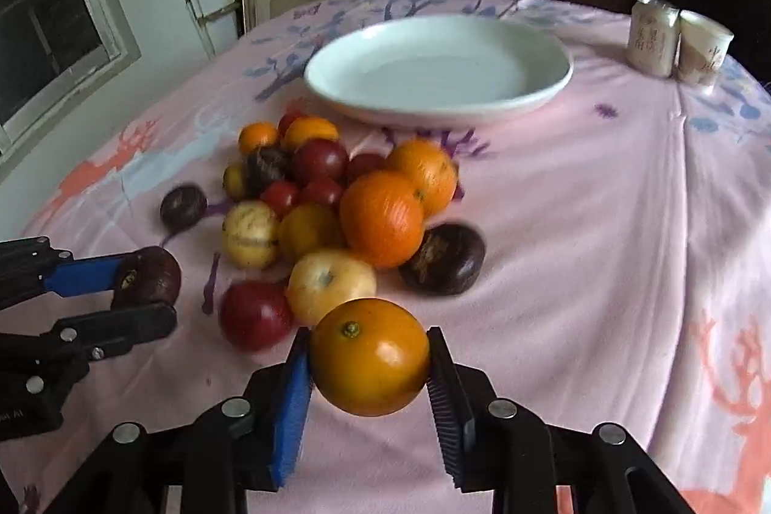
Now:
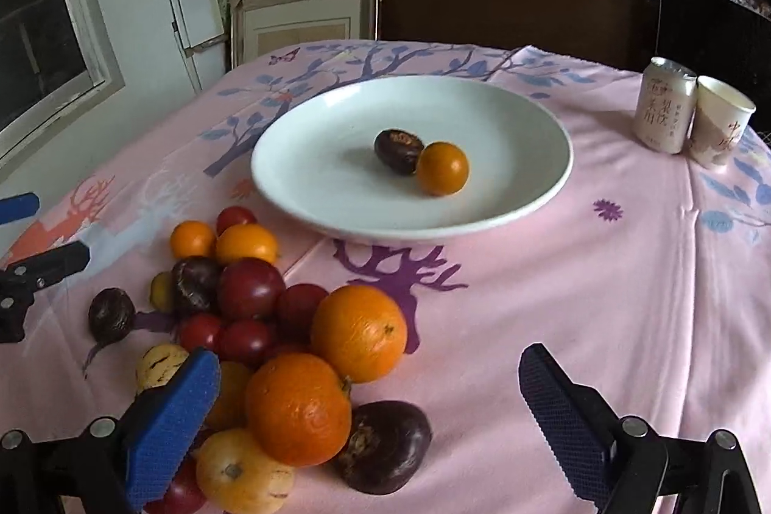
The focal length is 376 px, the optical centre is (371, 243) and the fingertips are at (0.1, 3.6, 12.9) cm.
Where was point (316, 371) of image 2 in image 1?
[398, 181]
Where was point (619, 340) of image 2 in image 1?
[626, 194]
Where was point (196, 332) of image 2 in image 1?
[275, 195]
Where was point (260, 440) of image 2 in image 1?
[351, 243]
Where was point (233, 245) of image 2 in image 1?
[301, 131]
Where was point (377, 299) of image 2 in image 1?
[432, 147]
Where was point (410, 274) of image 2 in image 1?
[450, 149]
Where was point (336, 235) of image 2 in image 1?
[386, 121]
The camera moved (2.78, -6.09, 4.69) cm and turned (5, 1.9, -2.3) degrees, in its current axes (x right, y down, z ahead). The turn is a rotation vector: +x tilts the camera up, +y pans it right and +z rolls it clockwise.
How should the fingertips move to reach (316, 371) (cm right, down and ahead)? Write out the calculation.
Match in image 1: (398, 181)
Lens distortion: small
With the camera's turn undone = (398, 181) rotated by (-5, -1.9, 2.3) degrees = (387, 215)
Shift in y = 215 - 371 = -156 px
Pixels from centre = 215 - 243 = -28 px
Depth = (focal length * move down - pixels from centre * move ahead) / shift = (376 * (-6.09) - (-28) * 4.69) / (-156) = (-2289.84 - (-131.32)) / (-156) = -2158.52 / (-156) = 13.8 cm
Right of the camera ~ -2.1 cm
Down from the camera ~ 4.9 cm
Offset = (right, down, depth) - fingertips = (-2.1, 4.9, 13.8) - (0.1, 3.6, 12.9) = (-2.2, 1.3, 0.9) cm
Is that point where the fingertips would close? maybe
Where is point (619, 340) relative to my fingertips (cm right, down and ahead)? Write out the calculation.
Match in image 1: (626, 194)
Lens distortion: too large to triangulate
Depth ~ 16.9 cm
Right of the camera ~ 13.7 cm
Down from the camera ~ 5.4 cm
Offset = (right, down, depth) - fingertips = (13.7, 5.4, 16.9) - (0.1, 3.6, 12.9) = (13.6, 1.8, 4.0) cm
Is that point where the fingertips would close? no
